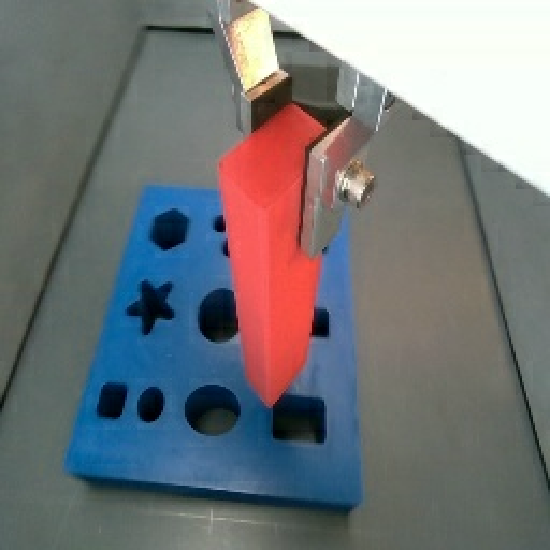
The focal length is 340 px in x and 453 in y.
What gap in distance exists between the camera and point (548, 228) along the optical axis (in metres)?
0.366

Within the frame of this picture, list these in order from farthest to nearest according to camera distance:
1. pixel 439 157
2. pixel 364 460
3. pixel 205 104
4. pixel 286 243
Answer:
pixel 205 104 > pixel 439 157 > pixel 364 460 > pixel 286 243

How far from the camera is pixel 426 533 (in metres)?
0.283

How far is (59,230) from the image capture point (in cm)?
40.3

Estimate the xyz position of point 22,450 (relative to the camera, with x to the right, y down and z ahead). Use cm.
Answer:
(-22.7, 12.0, 30.7)

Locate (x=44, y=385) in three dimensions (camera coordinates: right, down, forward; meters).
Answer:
(-0.224, 0.081, 0.333)

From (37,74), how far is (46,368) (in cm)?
28.5

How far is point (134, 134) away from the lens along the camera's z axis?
0.490m

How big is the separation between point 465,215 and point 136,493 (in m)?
0.445

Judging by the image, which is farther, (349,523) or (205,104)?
(205,104)

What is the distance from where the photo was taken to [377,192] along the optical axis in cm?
44.8

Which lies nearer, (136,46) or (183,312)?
(183,312)

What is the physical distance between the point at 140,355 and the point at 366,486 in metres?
0.218

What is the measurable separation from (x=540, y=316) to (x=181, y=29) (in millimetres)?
635

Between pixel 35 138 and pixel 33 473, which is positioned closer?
pixel 33 473

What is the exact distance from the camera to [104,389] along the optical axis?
284mm

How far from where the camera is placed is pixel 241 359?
294 mm

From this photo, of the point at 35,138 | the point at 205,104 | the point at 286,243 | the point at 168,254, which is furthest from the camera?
the point at 205,104

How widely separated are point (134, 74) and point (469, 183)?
0.531 m

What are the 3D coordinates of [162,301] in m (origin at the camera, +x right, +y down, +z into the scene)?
(-0.105, 0.018, 0.333)

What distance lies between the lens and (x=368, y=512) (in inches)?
11.39

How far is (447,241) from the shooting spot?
41.4 cm

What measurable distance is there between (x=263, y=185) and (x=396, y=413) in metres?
0.268
